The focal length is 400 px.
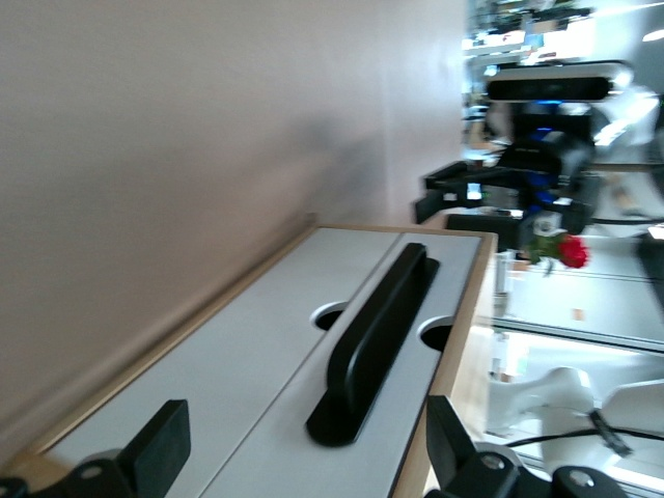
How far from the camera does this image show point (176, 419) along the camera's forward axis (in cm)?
13.9

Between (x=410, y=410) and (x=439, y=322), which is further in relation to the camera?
(x=439, y=322)

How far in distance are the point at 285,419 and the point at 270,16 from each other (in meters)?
0.35

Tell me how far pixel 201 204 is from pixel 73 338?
131 mm

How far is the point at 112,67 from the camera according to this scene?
0.790ft

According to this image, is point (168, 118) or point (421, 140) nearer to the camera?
point (168, 118)

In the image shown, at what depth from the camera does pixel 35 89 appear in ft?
0.67

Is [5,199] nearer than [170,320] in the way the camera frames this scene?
Yes

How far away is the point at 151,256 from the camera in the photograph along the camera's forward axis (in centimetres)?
27.9

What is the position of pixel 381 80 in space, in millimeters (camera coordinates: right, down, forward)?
(74, -278, 644)

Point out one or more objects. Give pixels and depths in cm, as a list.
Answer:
- handle [379, 332]: 26.0 cm

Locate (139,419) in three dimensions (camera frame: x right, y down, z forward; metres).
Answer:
(-0.115, 0.098, 0.235)

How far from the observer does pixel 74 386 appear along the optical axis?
23.7 centimetres

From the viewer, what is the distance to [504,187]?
38.8cm

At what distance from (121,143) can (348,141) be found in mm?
347

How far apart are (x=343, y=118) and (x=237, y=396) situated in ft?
1.32

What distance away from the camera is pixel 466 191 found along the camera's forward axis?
404mm

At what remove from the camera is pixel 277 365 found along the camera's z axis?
26.1 cm
